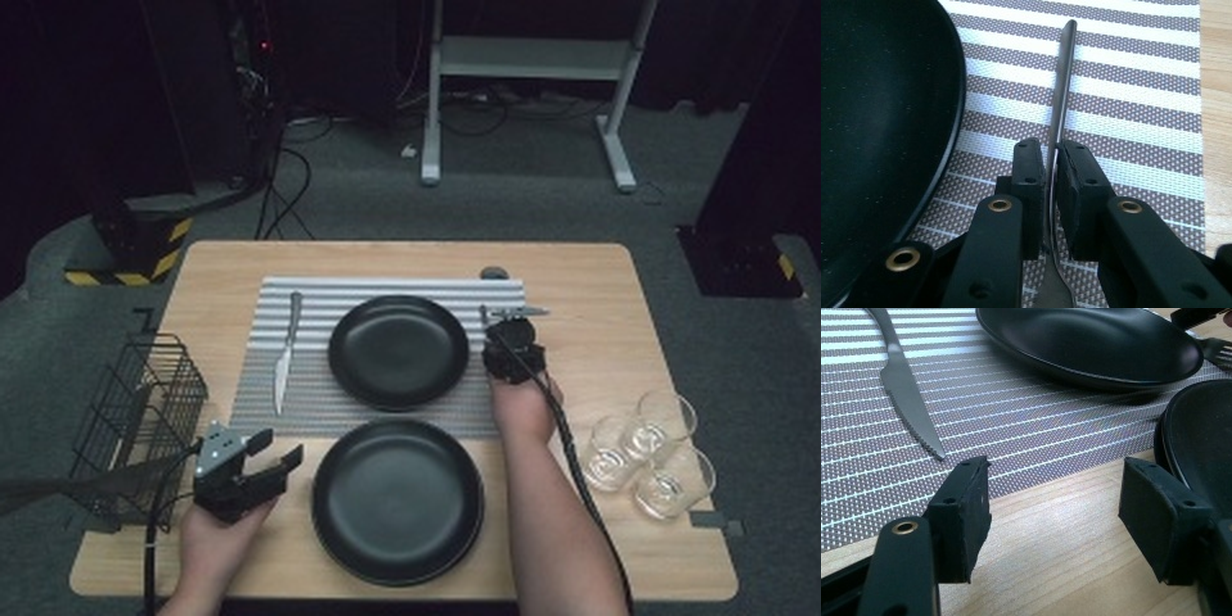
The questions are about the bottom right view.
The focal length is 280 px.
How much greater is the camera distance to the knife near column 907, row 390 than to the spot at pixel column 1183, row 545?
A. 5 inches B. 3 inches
A. 5 inches

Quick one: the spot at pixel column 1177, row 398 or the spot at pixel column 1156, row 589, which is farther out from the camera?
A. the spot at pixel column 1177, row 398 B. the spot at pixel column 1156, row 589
A. the spot at pixel column 1177, row 398

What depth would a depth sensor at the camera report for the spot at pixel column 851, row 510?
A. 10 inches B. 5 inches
B. 5 inches

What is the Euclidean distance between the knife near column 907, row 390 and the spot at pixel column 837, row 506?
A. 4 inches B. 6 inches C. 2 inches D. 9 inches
A. 4 inches

